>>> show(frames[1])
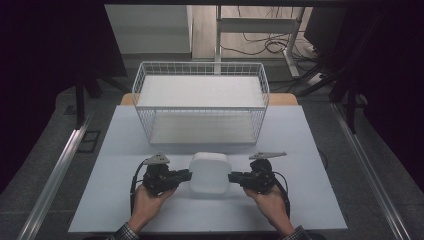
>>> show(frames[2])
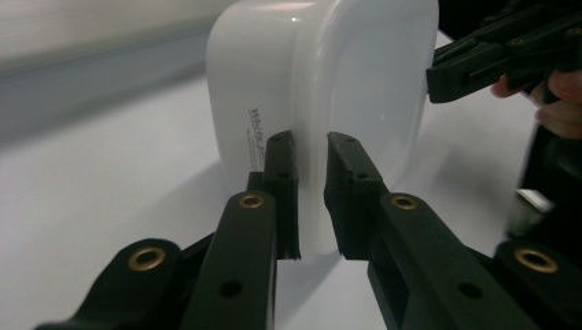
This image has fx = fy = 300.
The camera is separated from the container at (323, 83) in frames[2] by 11 centimeters.
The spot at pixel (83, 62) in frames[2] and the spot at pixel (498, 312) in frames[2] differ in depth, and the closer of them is the spot at pixel (498, 312) in frames[2].
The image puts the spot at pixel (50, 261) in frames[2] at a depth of 13 centimeters.
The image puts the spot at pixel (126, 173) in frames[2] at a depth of 16 centimeters.
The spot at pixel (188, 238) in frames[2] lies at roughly 16 centimeters from the camera.
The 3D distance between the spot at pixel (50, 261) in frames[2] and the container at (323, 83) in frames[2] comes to 14 centimeters.
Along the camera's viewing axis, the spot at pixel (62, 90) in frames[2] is 17 centimeters out.
